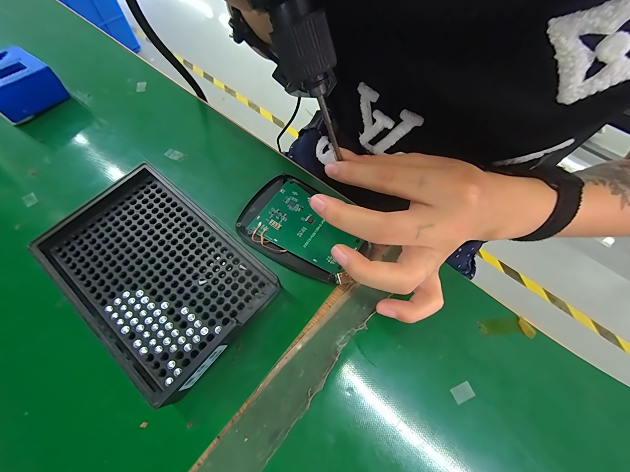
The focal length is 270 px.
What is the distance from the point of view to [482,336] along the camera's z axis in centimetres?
17.2

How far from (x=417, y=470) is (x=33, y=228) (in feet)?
0.983

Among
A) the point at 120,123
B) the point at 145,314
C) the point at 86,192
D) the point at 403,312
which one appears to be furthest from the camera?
the point at 120,123

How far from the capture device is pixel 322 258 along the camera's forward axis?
18.9 centimetres

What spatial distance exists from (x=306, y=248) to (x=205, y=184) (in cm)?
10.2

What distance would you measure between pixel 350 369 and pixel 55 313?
196 millimetres

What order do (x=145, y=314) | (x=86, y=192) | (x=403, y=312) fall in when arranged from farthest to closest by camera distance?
(x=86, y=192) > (x=145, y=314) > (x=403, y=312)

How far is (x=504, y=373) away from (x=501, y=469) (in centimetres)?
4.8

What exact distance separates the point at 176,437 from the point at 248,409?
41 mm

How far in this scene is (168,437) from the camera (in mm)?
151

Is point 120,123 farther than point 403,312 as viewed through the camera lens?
Yes

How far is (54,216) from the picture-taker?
0.674 ft

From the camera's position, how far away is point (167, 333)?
0.160m

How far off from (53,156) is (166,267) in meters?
0.164

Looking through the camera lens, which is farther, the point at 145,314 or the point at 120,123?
the point at 120,123

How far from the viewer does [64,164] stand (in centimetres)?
22.9

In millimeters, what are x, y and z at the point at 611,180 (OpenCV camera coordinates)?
(228, -43, 208)

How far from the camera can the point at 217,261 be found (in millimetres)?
178

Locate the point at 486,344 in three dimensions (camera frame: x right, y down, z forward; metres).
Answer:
(0.108, 0.068, 0.171)

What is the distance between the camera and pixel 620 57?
0.128 metres

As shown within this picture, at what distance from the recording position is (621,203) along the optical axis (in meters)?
0.203

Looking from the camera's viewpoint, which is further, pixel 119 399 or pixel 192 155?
pixel 192 155

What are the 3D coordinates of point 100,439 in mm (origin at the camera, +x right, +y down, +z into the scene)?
(-120, 114, 152)
